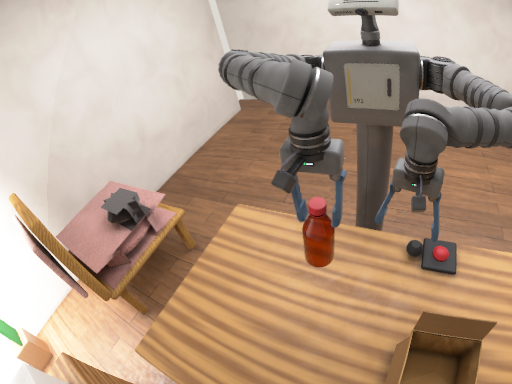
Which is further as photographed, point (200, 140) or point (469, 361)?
point (200, 140)

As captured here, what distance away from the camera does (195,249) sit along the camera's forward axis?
2008 mm

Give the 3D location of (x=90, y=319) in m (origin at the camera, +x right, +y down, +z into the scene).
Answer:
(-1.316, 1.014, 1.656)

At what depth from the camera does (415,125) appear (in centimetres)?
34.7

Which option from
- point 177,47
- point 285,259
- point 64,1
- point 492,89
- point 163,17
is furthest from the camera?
point 177,47

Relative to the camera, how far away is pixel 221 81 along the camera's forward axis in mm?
3416

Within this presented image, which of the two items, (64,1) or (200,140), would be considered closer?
(64,1)

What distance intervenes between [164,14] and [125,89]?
1.01 metres

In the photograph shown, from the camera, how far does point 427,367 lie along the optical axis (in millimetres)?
457

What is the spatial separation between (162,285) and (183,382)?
1327 mm

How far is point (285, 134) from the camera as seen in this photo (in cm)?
301.8

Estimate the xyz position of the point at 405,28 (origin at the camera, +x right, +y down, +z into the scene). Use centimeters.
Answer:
(175.8, -192.2, 236.2)

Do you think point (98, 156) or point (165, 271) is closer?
point (165, 271)

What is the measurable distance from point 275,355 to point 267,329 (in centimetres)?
8.2

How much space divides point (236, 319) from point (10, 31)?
240.0 centimetres

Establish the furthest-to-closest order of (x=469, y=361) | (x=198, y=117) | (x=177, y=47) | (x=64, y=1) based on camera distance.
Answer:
(x=198, y=117)
(x=177, y=47)
(x=64, y=1)
(x=469, y=361)

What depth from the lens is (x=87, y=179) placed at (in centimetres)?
202.5

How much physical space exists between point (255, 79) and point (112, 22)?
2424mm

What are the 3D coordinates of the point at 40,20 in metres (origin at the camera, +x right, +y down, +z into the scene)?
(-1.702, -1.354, 1.285)

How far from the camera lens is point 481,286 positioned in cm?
55.1

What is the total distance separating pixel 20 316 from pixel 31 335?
0.766ft

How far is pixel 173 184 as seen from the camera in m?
2.79

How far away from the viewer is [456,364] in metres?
0.43
